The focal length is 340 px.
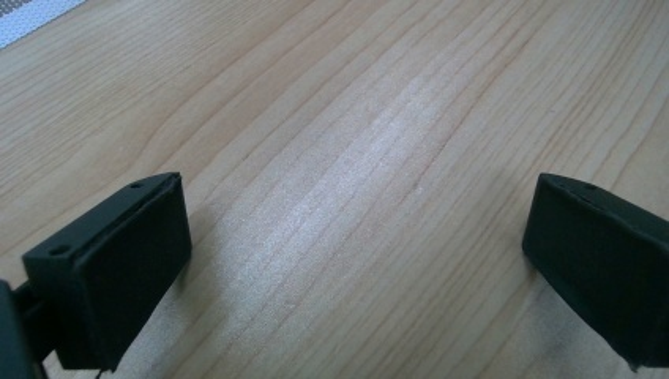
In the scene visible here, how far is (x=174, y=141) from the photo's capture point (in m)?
0.111

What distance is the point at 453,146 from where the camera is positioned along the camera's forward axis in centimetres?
11.2

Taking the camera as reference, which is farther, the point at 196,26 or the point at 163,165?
the point at 196,26

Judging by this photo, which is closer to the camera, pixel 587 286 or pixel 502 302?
pixel 587 286

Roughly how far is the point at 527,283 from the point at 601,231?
0.036 m

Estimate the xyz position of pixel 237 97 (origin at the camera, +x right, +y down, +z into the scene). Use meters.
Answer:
(-0.033, -0.032, 0.117)

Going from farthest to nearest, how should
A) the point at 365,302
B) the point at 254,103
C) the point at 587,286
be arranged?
the point at 254,103, the point at 365,302, the point at 587,286

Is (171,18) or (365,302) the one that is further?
(171,18)

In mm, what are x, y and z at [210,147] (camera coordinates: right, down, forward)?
(-40, -14, 110)

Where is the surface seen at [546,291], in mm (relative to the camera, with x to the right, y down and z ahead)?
(60, 29, 96)

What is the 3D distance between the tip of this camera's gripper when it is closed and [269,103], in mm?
45

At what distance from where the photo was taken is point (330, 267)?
0.319 feet

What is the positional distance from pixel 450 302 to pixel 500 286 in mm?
15

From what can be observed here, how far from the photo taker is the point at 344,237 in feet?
0.329

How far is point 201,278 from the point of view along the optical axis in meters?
0.095

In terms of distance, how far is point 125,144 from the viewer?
4.33 inches

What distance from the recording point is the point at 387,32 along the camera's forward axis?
0.130 m

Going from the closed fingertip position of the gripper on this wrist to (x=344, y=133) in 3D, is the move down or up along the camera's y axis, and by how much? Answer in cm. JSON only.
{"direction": "up", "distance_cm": 2.0}

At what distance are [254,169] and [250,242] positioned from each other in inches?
0.91

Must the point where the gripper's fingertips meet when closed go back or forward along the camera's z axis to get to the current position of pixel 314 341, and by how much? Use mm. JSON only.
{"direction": "back", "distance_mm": 22}

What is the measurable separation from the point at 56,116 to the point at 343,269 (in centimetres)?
10.8

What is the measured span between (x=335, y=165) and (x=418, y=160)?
0.027m

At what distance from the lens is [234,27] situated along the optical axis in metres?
0.129

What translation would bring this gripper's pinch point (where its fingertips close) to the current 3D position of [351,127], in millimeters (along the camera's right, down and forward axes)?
(-4, -23, 2)

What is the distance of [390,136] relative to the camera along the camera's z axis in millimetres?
113

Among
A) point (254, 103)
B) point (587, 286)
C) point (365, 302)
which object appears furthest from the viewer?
point (254, 103)

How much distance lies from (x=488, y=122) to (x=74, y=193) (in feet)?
0.439
